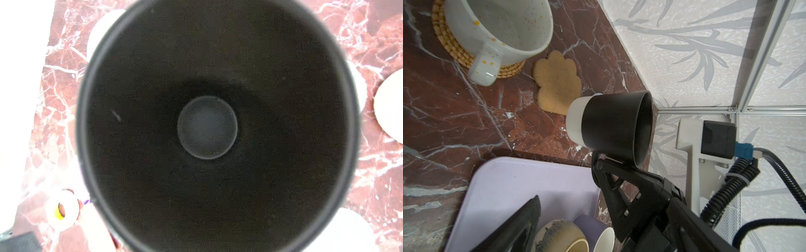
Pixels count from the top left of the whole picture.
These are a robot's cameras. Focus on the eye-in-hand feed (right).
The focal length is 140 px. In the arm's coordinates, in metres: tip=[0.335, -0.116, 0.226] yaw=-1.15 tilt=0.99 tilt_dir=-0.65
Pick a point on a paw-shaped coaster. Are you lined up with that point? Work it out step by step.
Paw-shaped coaster: pixel (558, 83)
Spot straight below the gripper: (495, 157)
Gap right in the image ≈ 0.115 m
Gap up in the image ≈ 0.124 m
Image right, in the arm's axes = (cos(yaw), sin(yaw)) = (cos(-1.15), sin(-1.15)) = (0.408, -0.913)
Image up, in the arm's axes = (-sin(yaw), cos(yaw)) = (0.913, 0.408)
Move = gap right * image right + gap up * image up = 0.115 * (0.408, -0.913) + 0.124 * (0.913, 0.408) = (0.160, -0.054) m
New position = tip + move = (0.335, -0.116) + (0.160, -0.054) = (0.495, -0.170) m
Length of the move = sqrt(0.160^2 + (-0.054)^2) = 0.169 m
Lined up (within 0.02 m)? 0.169 >= 0.02, so no
